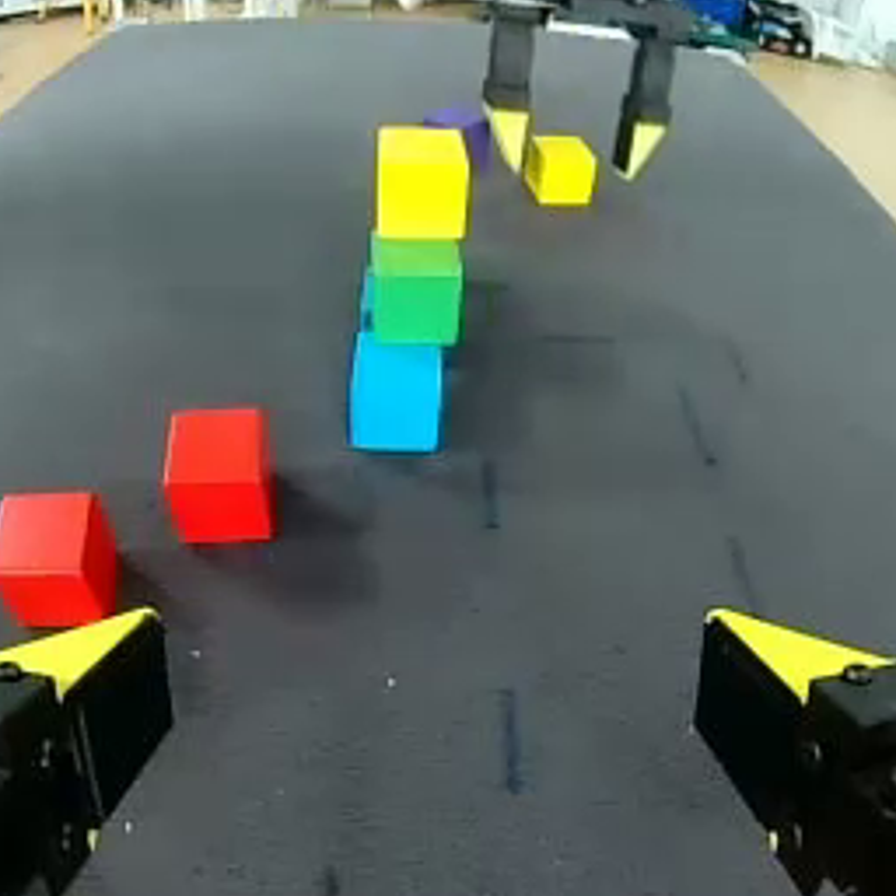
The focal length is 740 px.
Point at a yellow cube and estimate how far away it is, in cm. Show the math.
Pixel: (418, 159)
Opposite edges: (381, 182), (472, 185)
Span in pixels = sqrt((472 - 381)**2 + (185 - 182)**2) = 91 px
Real span ~ 3.0 cm
Distance = focal length * real span / span in pixels = 740 * 3.0 / 91 = 24.4 cm
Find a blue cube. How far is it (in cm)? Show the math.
Pixel: (393, 372)
Opposite edges: (397, 344), (397, 449)
Span in pixels = 449 - 344 = 105 px
Real span ~ 3.6 cm
Distance = focal length * real span / span in pixels = 740 * 3.6 / 105 = 25.4 cm
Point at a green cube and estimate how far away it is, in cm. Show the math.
Pixel: (418, 274)
Opposite edges: (416, 243), (416, 341)
Span in pixels = 341 - 243 = 98 px
Real span ~ 3.3 cm
Distance = focal length * real span / span in pixels = 740 * 3.3 / 98 = 24.9 cm
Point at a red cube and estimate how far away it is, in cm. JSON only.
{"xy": [215, 449], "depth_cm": 21.4}
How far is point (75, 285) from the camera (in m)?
0.323
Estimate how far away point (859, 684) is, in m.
0.066
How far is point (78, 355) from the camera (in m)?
0.286
